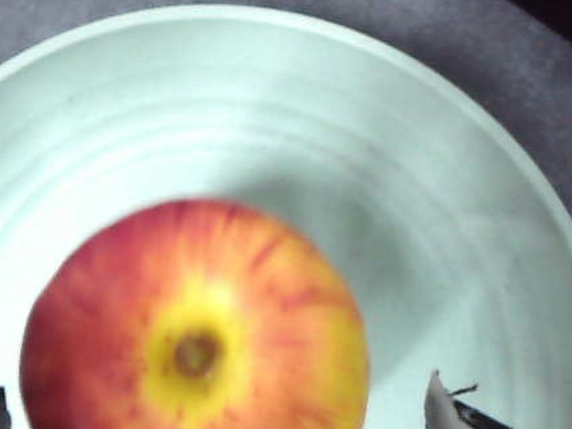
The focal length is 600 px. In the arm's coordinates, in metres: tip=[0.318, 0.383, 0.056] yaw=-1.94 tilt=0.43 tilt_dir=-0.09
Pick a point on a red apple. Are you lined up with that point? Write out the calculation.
Red apple: at (194, 372)
Where the gripper would land: (223, 404)
Offset right in the picture ~ -0.003 m
Offset up in the picture ~ 0.010 m
Picture right, in the arm's axes = (cos(yaw), sin(yaw)) = (cos(-1.94), sin(-1.94)) = (-0.361, -0.933)
Picture up, in the arm's axes = (-sin(yaw), cos(yaw)) = (0.933, -0.361)
Move = offset right * picture right + offset up * picture up = -0.003 * (-0.361, -0.933) + 0.010 * (0.933, -0.361) = (0.010, -0.001) m
Target = tip + move = (0.318, 0.383) + (0.010, -0.001) = (0.328, 0.382) m
Length of the move = sqrt(0.010**2 + (-0.001)**2) = 0.010 m
Lined up (within 0.02 m)? 0.010 < 0.02, so yes
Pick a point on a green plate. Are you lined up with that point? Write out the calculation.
Green plate: at (189, 105)
Where the gripper would land: (223, 404)
Offset right in the picture ~ -0.015 m
Offset up in the picture ~ 0.079 m
Picture right, in the arm's axes = (cos(yaw), sin(yaw)) = (cos(-1.94), sin(-1.94)) = (-0.361, -0.933)
Picture up, in the arm's axes = (-sin(yaw), cos(yaw)) = (0.933, -0.361)
Move = offset right * picture right + offset up * picture up = -0.015 * (-0.361, -0.933) + 0.079 * (0.933, -0.361) = (0.079, -0.015) m
Target = tip + move = (0.318, 0.383) + (0.079, -0.015) = (0.397, 0.368) m
Length of the move = sqrt(0.079**2 + (-0.015)**2) = 0.080 m
Lined up (within 0.02 m)? 0.080 >= 0.02, so no
